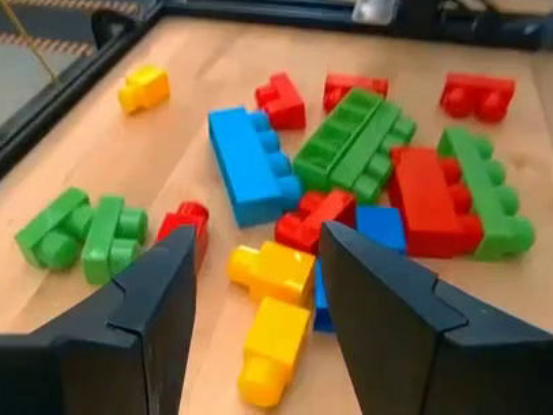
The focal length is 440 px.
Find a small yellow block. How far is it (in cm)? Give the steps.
Position in the image: (145, 93)
Edges: (119, 96), (168, 79)
Size in the image = √((168 - 119)² + (96 - 79)²) = 52 px
Actual size ≈ 6.0 cm
Depth = focal length · actual size / size in the image = 440 · 6.0 / 52 = 50.8 cm
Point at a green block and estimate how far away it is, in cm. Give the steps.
Position in the image: (343, 155)
Edges: (318, 128), (391, 170)
Size in the image = √((391 - 318)² + (170 - 128)²) = 84 px
Actual size ≈ 7.3 cm
Depth = focal length · actual size / size in the image = 440 · 7.3 / 84 = 38.2 cm
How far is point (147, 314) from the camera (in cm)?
6.5
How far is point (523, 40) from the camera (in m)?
0.541
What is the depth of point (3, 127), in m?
2.019
